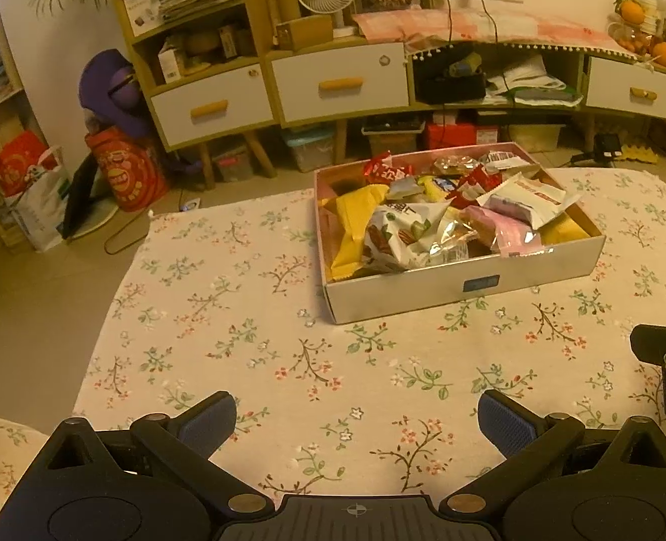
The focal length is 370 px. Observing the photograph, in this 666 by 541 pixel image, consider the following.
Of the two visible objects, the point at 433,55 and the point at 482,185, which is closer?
the point at 482,185

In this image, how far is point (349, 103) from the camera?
99.7cm

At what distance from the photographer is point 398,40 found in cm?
85.5

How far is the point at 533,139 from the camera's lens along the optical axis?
1.042 metres

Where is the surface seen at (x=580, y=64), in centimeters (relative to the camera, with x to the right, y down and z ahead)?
(71.5, -64.1, 81.3)

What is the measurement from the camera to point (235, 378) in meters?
0.290

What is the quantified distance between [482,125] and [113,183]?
4.223 ft

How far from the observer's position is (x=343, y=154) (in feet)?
3.763

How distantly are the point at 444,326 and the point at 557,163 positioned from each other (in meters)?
1.051

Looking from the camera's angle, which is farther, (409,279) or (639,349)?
(409,279)

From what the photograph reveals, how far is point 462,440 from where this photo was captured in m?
0.218

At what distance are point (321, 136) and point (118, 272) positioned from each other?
0.751 meters

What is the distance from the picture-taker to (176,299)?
0.376 meters

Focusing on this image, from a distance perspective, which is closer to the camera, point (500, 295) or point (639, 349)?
point (639, 349)

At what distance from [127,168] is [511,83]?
1.288 metres

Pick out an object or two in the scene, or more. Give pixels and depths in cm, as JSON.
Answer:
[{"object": "shallow white box", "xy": [463, 288], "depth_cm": 28.8}, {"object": "floral cloth", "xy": [256, 338], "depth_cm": 31.7}]

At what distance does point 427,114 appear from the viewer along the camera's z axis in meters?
1.041

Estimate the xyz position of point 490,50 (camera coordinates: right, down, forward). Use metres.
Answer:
(0.444, -0.661, 0.895)
